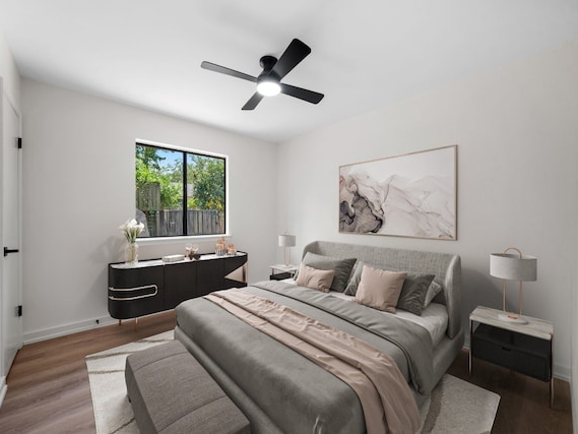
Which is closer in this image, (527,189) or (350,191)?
(527,189)

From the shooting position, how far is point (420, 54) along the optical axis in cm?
242

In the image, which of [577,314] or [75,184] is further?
[75,184]

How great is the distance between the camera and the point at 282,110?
145 inches

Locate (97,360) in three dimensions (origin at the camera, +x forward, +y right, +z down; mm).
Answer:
(2653, -1892, 1415)

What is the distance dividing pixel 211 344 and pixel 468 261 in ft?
8.83

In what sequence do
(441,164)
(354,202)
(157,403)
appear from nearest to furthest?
1. (157,403)
2. (441,164)
3. (354,202)

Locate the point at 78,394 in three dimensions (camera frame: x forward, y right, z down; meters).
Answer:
(2.17, -1.69, 1.43)

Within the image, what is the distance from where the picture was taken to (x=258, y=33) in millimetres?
2162

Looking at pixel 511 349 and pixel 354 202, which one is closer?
pixel 511 349

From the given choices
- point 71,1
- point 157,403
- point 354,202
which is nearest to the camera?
point 157,403

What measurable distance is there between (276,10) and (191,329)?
8.62ft

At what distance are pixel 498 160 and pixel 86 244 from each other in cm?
473

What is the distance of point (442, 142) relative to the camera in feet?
9.94

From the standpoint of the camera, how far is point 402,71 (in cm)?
271

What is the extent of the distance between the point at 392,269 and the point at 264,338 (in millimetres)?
1881

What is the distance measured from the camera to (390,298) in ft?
8.45

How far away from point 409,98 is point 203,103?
8.53 ft

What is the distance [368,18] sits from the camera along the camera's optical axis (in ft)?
6.56

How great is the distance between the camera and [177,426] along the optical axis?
1322 mm

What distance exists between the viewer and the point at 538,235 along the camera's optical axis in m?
2.44

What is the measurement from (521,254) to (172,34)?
11.8ft

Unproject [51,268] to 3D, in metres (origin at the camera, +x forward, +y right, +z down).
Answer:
(3.11, -2.74, 0.60)
